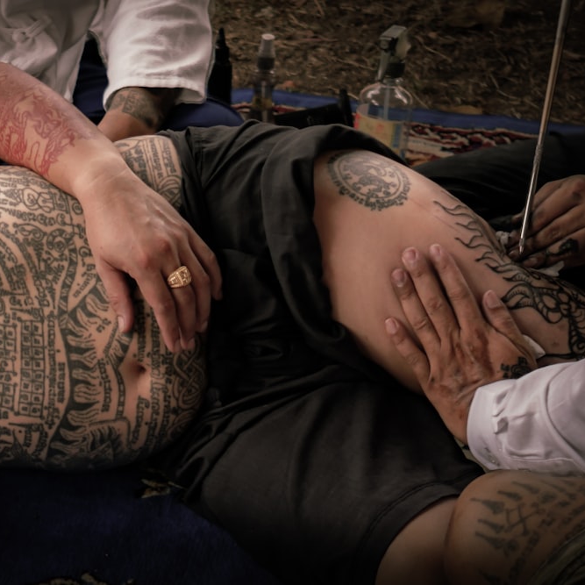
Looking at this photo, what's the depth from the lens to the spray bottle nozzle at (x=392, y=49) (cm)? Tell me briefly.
It's about 157.7 cm away.
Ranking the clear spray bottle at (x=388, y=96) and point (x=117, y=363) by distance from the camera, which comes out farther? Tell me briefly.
The clear spray bottle at (x=388, y=96) is the farther one.
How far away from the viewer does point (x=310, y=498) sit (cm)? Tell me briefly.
About 102.4 cm from the camera.
